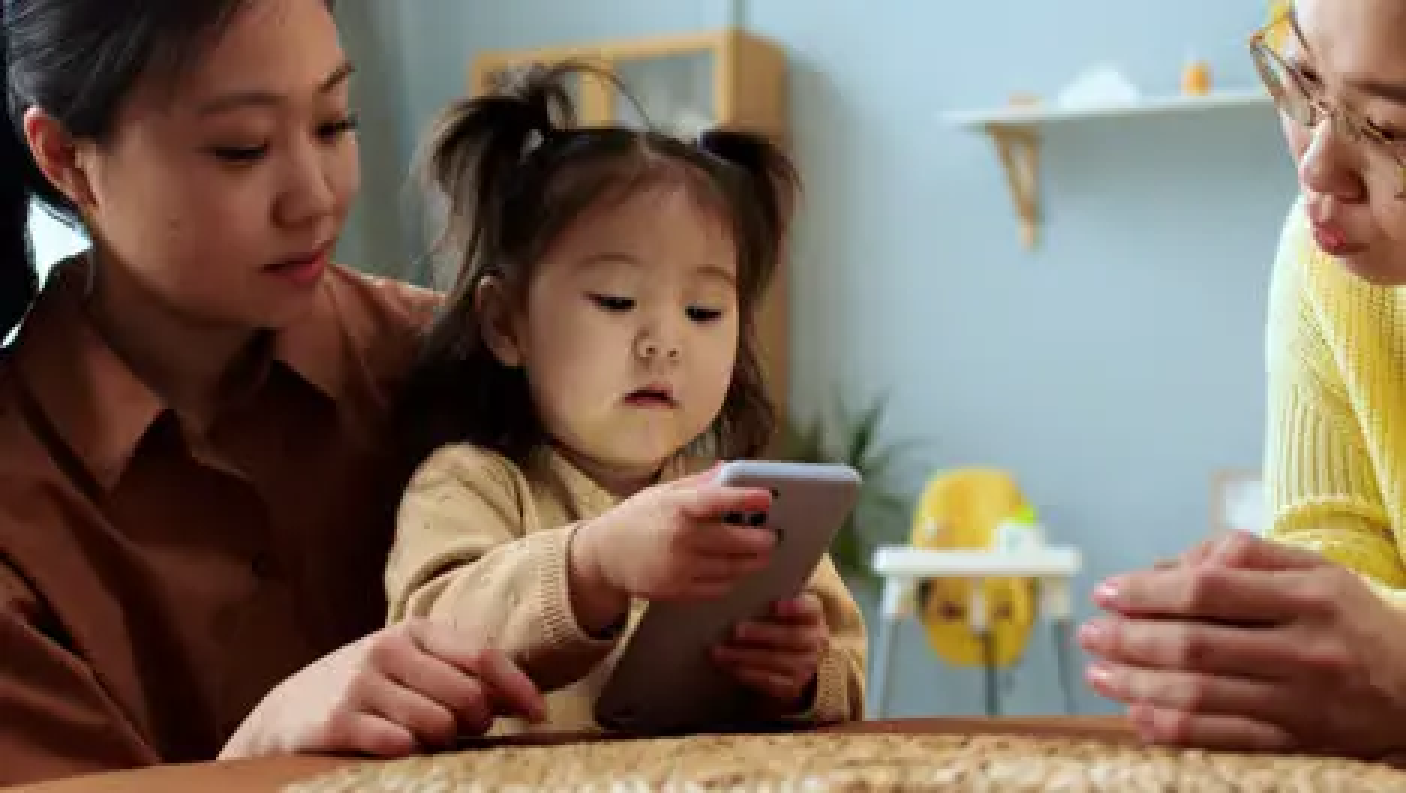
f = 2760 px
What's the real length of the white smartphone at (692, 629), longest dimension in centimeters? Round it. Format: JSON
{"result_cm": 15}

